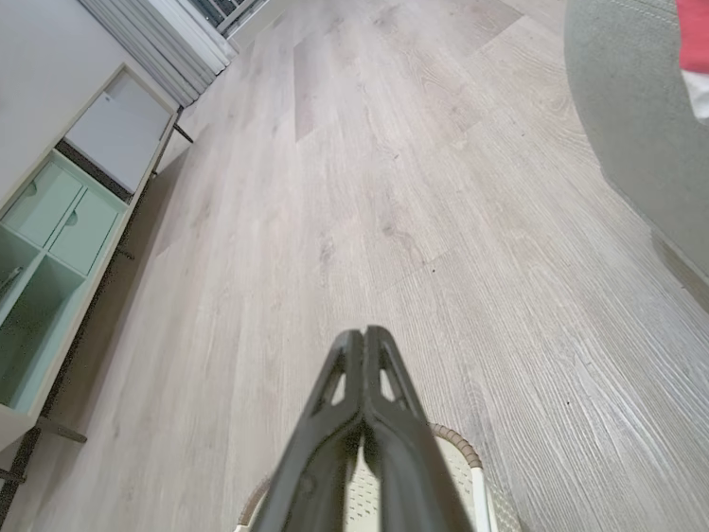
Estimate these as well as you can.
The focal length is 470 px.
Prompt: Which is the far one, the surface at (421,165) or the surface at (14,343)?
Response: The surface at (14,343)

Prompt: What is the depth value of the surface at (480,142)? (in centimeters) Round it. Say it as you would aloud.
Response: Ninety-seven centimetres

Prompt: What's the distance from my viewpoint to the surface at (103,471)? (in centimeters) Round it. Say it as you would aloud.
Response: One hundred fifteen centimetres

